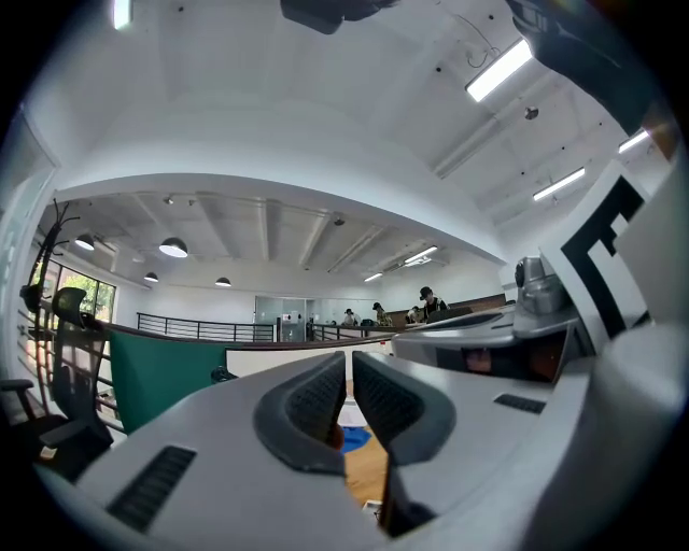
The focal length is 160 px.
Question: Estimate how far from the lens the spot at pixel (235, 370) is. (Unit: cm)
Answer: 64.2 centimeters from the camera.

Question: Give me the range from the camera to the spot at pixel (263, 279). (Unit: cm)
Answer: It's 533.5 centimeters away.

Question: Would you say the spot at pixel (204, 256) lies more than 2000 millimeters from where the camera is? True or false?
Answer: true

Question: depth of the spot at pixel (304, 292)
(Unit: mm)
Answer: 5752 millimeters or so.

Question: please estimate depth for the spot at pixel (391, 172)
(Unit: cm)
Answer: 174.5 centimeters or so.

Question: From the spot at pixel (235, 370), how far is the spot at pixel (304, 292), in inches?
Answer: They're about 204.7 inches apart.

